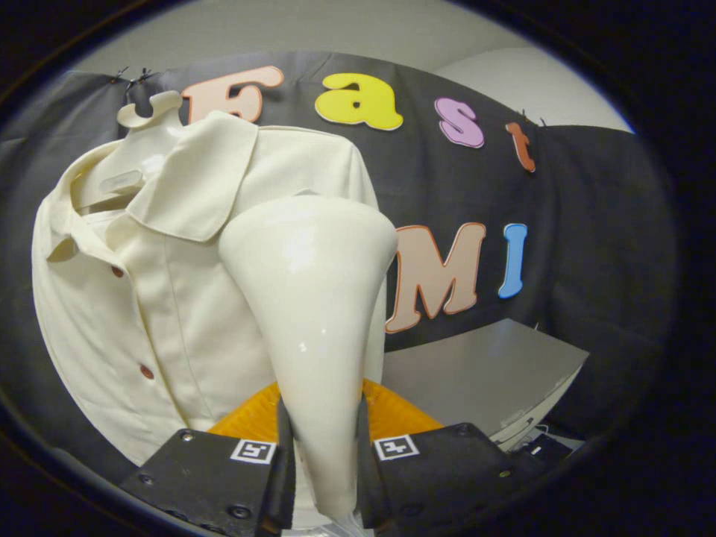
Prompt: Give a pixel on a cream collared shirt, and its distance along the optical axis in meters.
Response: column 142, row 298, 0.118 m

